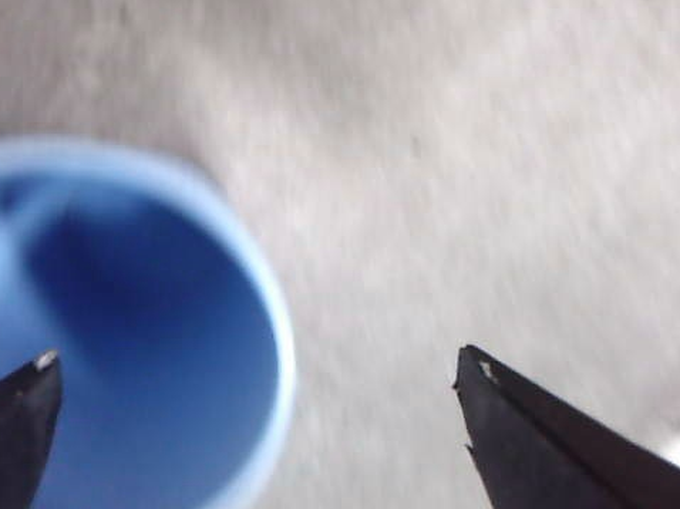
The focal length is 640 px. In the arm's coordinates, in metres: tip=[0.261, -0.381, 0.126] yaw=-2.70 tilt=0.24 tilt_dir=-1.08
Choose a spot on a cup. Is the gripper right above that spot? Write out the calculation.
Cup: at (138, 300)
Where the gripper would land: (268, 265)
Error right in the image ≈ -0.044 m
Error up in the image ≈ -0.012 m
Image right, in the arm's axes = (cos(yaw), sin(yaw)) = (cos(-2.70), sin(-2.70)) = (-0.904, -0.427)
Image up, in the arm's axes = (-sin(yaw), cos(yaw)) = (0.427, -0.904)
Move = error right * image right + error up * image up = -0.044 * (-0.904, -0.427) + (-0.012) * (0.427, -0.904) = (0.035, 0.030) m
Goal = tip + move = (0.261, -0.381) + (0.035, 0.030) = (0.296, -0.351) m
Distance to move = sqrt(0.035^2 + 0.030^2) = 0.046 m
Lined up (within 0.02 m)? 0.046 >= 0.02, so no
